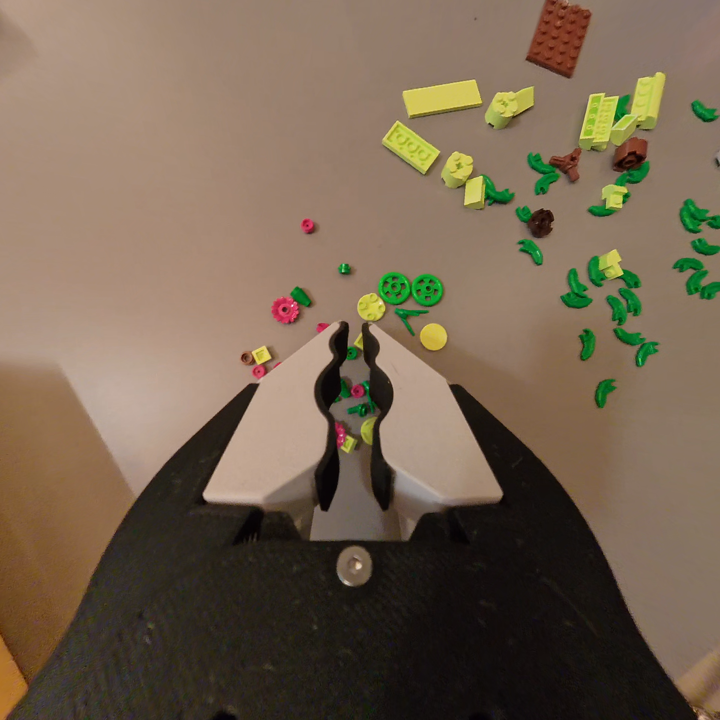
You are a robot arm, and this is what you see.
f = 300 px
Could you tell me how far apart the smooth worktop at [156, 156] and the point at [312, 28] really are? (Unit: centimeters) Number only.
Answer:
12.5
Check if the point at [312, 28] is closer to camera than the point at [312, 464]. True or false?
Answer:
False
camera distance: the point at [312, 477] less than the smooth worktop at [156, 156]? True or false?
Answer:
True
Depth reading at the point at [337, 423]? (Unit: centimeters) Number only.
Answer:
16.6
Which is nearer to the camera, would you say: the point at [130, 432] or the point at [692, 107]?
Answer:
point at [130, 432]
The point at [93, 282] — depth? (Unit: centimeters) Number only.
Answer:
16.4
how far apart the point at [130, 432] and the point at [312, 477]
(Unit: centimeters) Number only.
Answer:
14.4
